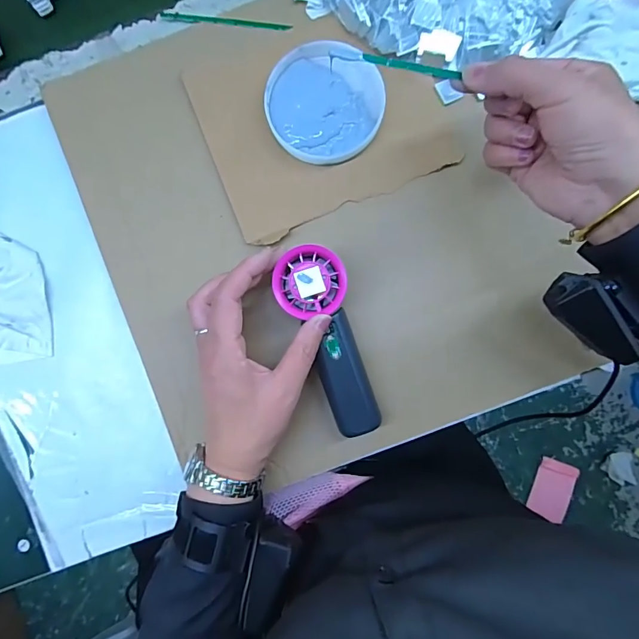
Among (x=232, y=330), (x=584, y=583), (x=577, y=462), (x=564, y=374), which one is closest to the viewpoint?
(x=584, y=583)

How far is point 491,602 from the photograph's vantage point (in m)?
0.20

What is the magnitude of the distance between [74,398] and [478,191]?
0.40m

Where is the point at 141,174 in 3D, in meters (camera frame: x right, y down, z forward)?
(-0.157, -0.129, 0.387)

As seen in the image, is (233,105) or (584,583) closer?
(584,583)

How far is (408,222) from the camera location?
384 millimetres

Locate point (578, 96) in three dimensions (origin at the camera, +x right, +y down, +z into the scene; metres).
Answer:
(0.148, -0.127, 0.249)

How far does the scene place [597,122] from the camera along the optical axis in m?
0.25

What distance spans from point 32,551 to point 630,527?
123.4cm

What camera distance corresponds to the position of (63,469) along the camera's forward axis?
39.3 centimetres

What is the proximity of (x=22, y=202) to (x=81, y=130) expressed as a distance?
3.34 inches

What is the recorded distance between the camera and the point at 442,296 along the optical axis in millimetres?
380

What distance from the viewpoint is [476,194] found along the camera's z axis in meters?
0.37

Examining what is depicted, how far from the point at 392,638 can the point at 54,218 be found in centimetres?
41.0

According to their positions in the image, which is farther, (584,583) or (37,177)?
(37,177)

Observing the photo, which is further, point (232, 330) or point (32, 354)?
point (32, 354)

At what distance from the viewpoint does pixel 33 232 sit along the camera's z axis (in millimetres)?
397

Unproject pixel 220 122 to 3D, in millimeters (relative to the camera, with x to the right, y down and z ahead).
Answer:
(-89, -176, 390)

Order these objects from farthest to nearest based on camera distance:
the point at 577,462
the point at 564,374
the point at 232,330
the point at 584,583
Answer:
the point at 577,462
the point at 564,374
the point at 232,330
the point at 584,583

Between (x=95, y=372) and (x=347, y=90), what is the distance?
1.096 ft

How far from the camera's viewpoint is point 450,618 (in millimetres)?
196

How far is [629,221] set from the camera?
10.09 inches

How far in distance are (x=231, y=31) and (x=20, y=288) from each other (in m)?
0.30
